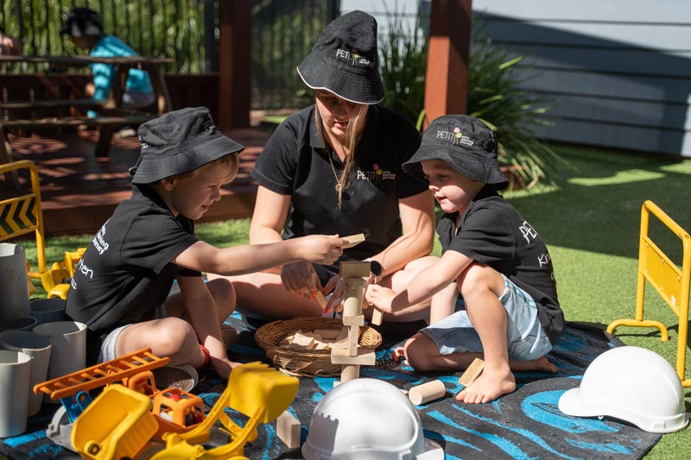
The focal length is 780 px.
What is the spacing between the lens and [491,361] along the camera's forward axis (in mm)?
2984

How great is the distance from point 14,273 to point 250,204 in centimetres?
289

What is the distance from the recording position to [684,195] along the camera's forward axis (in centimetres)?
697

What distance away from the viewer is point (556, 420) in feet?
9.09

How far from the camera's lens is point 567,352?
3.42m

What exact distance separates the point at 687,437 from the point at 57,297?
2556 mm

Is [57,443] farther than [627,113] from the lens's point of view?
No

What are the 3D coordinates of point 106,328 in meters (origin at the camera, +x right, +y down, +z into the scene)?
(-0.87, 0.36, 2.85)

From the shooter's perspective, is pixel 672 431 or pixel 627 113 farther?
pixel 627 113

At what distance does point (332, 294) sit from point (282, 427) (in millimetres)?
695

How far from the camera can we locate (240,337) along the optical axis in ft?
11.6

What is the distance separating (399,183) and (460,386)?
0.97 meters

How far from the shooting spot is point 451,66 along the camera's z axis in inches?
231

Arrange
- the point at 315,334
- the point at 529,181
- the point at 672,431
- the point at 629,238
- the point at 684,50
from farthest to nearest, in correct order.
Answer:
the point at 684,50, the point at 529,181, the point at 629,238, the point at 315,334, the point at 672,431

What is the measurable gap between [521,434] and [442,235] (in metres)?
0.94

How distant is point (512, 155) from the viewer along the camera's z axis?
23.7 ft

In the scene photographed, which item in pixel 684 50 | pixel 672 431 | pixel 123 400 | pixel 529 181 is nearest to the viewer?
pixel 123 400

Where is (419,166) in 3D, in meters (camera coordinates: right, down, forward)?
(0.31, -0.27, 3.30)

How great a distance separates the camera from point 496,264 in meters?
3.10

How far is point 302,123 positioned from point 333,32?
488 mm

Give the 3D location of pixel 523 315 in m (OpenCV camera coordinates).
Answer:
(0.69, 0.33, 3.02)

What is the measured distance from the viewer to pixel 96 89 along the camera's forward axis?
727cm

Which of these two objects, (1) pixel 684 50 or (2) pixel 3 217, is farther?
(1) pixel 684 50
